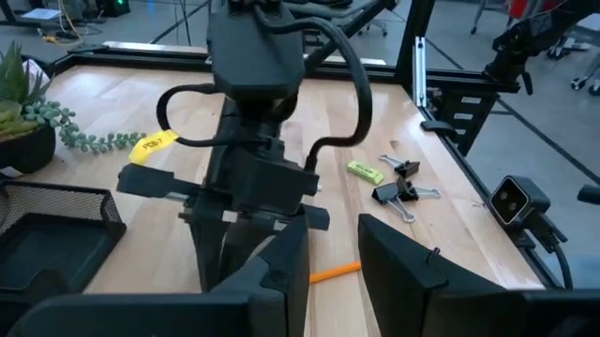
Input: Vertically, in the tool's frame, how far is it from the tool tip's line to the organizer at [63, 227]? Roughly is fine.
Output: down 101 mm
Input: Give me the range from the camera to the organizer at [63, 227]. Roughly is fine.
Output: 301 mm
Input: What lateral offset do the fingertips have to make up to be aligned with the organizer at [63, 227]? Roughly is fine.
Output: left 250 mm
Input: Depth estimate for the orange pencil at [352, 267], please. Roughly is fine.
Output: 291 mm
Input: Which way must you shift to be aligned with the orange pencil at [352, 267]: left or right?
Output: right
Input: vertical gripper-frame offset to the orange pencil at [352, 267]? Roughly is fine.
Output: down 131 mm
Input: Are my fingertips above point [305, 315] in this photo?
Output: yes
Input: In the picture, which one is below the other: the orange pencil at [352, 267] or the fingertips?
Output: the orange pencil at [352, 267]
